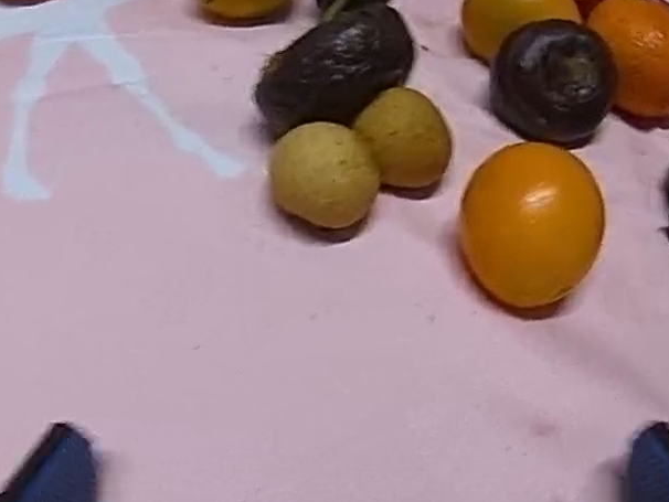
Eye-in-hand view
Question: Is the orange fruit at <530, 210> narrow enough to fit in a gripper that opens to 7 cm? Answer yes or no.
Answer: Yes.

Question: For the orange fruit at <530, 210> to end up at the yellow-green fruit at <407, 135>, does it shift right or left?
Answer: Left.

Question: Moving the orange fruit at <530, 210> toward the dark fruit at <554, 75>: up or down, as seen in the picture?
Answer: Up.

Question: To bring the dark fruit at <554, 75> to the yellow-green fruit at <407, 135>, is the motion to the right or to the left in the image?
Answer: Left.

